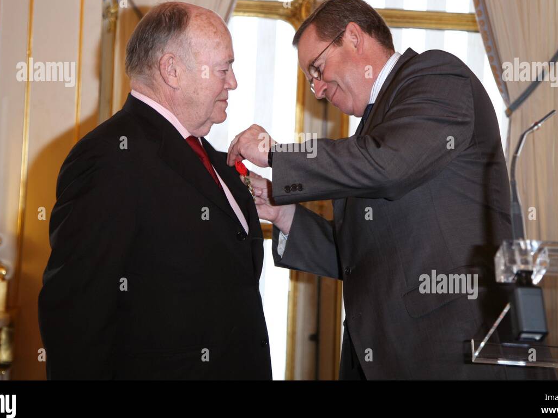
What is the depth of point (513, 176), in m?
1.616
